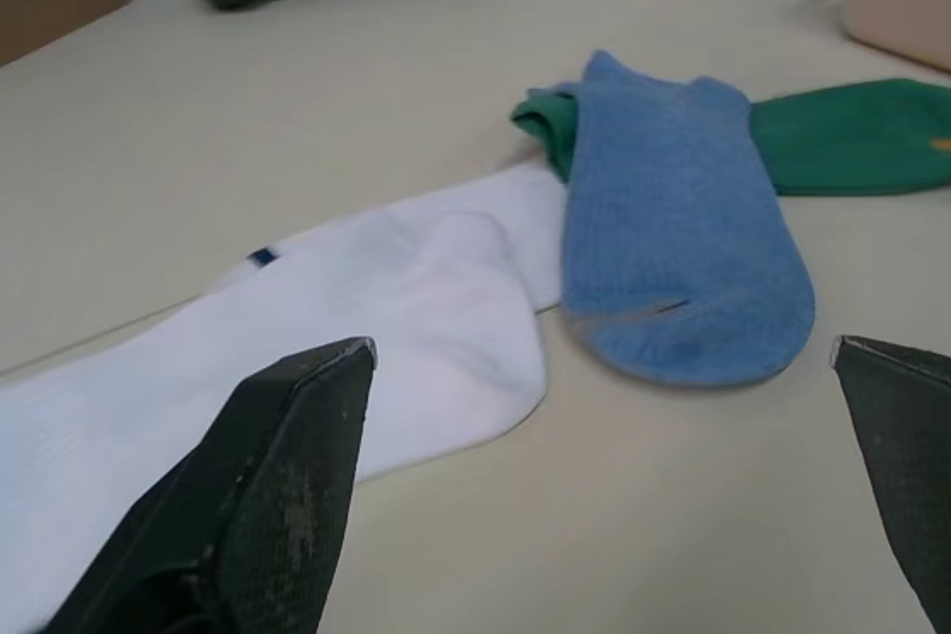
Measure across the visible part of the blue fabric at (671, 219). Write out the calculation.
Actual span ~ 8.0 cm
Endpoints: (566, 219), (783, 219)
Apparent span = 783 - 566 = 217 px
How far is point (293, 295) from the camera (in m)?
0.217
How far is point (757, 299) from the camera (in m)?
0.216
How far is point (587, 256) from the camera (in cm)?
23.0
